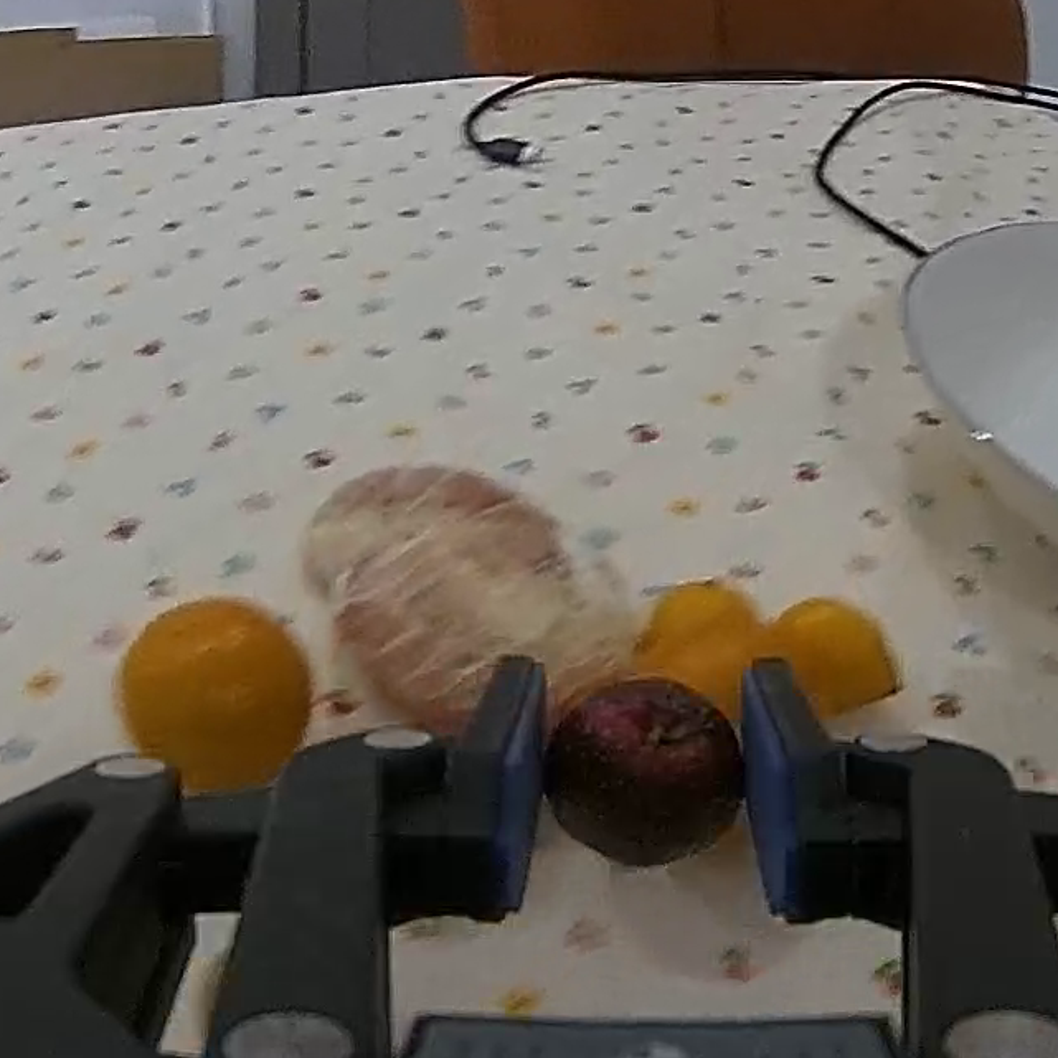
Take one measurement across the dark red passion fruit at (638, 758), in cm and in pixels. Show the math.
Actual span ≈ 2.1 cm
Edges: (610, 687), (678, 858)
Span in the image = sqrt((678 - 610)^2 + (858 - 687)^2) = 184 px
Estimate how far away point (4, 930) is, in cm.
6.6
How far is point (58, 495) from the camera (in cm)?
29.0
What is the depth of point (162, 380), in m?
0.34
